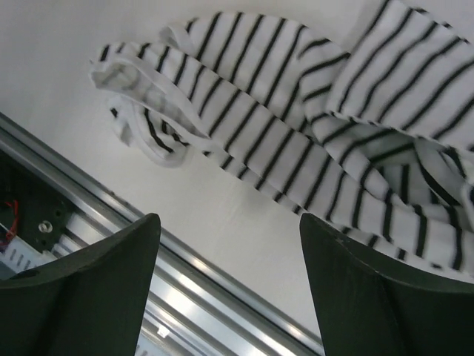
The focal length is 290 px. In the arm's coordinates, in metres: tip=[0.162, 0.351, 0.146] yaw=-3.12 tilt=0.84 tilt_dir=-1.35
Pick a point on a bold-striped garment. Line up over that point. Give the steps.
Bold-striped garment: at (252, 89)
Going straight down, the gripper lands at: (260, 194)
Offset right in the image ~ -0.004 m
Offset up in the image ~ 0.093 m
Image right, in the arm's axes = (cos(yaw), sin(yaw)) = (cos(-3.12), sin(-3.12)) = (-1.000, -0.022)
Image up, in the arm's axes = (-sin(yaw), cos(yaw)) = (0.022, -1.000)
Move = offset right * image right + offset up * image up = -0.004 * (-1.000, -0.022) + 0.093 * (0.022, -1.000) = (0.006, -0.093) m
Goal = tip + move = (0.162, 0.351) + (0.006, -0.093) = (0.168, 0.258) m
Length of the move = sqrt(0.006**2 + (-0.093)**2) = 0.093 m
Lined up to begin with (within 0.02 m)? 0.093 >= 0.02, so no
